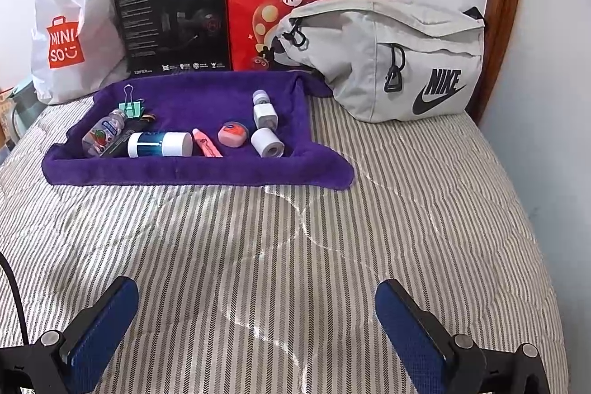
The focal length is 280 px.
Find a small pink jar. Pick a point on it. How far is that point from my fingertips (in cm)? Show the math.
Where the fingertips would meet: pixel (260, 276), depth ≈ 12.9 cm
Small pink jar: pixel (233, 134), depth ≈ 33.0 cm
Forward = object depth − fingertip depth = 33.0 − 12.9 = 20.1 cm
Right of the fingertips ≈ -3.1 cm
Down from the fingertips ≈ -11.5 cm
Straight-line distance = √(forward² + right² + down²) = √(20.1² + (-3.1)² + (-11.5)²) = 23.4 cm
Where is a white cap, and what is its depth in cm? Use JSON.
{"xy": [267, 143], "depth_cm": 30.4}
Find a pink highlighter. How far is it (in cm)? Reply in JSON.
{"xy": [207, 143], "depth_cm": 33.0}
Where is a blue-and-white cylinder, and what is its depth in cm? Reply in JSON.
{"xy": [160, 144], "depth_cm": 30.4}
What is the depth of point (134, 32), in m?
0.418
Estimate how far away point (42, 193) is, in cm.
31.3
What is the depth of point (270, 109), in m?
0.347
